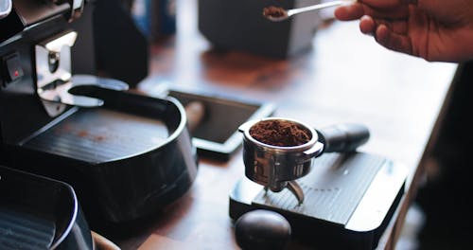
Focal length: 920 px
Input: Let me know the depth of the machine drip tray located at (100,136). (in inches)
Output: 38.3 inches
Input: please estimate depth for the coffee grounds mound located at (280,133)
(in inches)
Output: 34.2 inches
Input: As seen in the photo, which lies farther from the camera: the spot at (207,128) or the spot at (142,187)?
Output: the spot at (207,128)
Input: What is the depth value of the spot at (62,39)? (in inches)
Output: 37.5 inches
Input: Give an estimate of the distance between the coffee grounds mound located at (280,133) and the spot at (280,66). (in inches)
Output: 18.7 inches
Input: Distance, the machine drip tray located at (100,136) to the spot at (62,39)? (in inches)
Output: 4.3 inches
